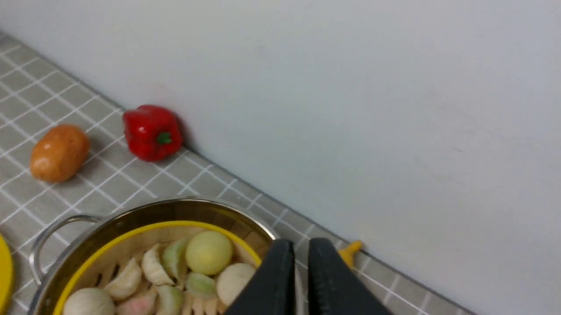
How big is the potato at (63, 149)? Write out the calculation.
True size: about 9.1 cm
Edge pixels: (36, 177), (83, 131)
Size in the image = sqrt((83 - 36)^2 + (177 - 131)^2) = 66 px
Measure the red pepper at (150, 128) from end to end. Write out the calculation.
True size: about 8.4 cm
Edge pixels: (144, 105), (160, 159)
Size in the image = sqrt((160 - 144)^2 + (159 - 105)^2) = 56 px
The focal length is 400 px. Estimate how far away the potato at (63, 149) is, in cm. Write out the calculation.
Depth = focal length * true size / size in the image = 400 * 9.1 / 66 = 55.2 cm
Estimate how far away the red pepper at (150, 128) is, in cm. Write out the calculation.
Depth = focal length * true size / size in the image = 400 * 8.4 / 56 = 60.0 cm
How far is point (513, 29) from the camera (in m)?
0.292
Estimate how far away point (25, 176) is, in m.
0.599
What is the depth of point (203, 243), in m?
0.468
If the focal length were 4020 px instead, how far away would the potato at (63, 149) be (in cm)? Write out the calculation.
Depth = focal length * true size / size in the image = 4020 * 9.1 / 66 = 554.3 cm
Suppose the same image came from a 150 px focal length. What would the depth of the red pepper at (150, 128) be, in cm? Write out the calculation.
Depth = focal length * true size / size in the image = 150 * 8.4 / 56 = 22.5 cm
